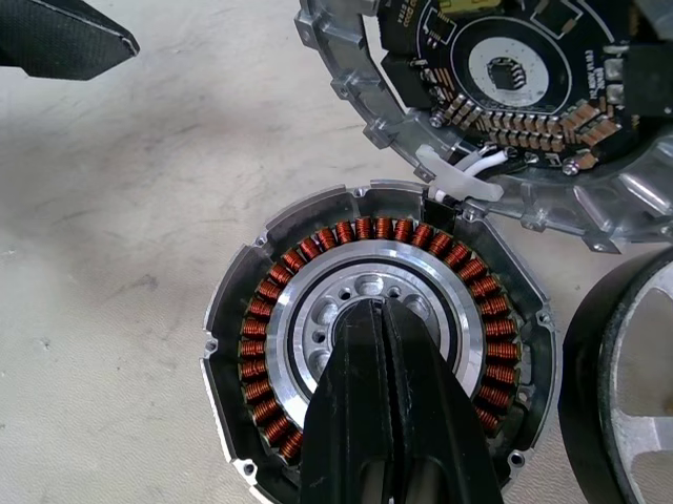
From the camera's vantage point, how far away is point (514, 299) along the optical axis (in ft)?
0.370

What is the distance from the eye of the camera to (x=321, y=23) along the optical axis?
9.1cm

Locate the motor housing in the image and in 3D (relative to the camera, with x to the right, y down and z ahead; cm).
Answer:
[258,348], at (-2.1, 2.8, 11.9)

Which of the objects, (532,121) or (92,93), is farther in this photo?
(92,93)

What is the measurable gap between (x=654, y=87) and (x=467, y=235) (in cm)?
6.4

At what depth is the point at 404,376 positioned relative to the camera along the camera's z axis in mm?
70

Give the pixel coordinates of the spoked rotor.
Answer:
(620,390)

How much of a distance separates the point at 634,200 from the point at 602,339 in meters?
0.031

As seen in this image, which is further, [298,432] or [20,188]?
[20,188]

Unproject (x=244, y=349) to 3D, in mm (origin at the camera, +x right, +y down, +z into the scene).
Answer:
(-25, 28, 118)

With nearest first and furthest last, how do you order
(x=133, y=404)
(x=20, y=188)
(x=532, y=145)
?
(x=532, y=145)
(x=133, y=404)
(x=20, y=188)

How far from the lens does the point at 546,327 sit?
0.335 feet

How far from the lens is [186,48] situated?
9.23 inches

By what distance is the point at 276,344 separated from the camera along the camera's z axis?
11.7 cm

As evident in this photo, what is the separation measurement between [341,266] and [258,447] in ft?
0.173

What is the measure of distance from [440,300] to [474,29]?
66 mm

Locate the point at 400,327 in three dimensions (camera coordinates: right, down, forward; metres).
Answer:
(0.014, 0.015, 0.083)

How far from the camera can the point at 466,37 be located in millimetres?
77

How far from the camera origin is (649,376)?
11.6cm
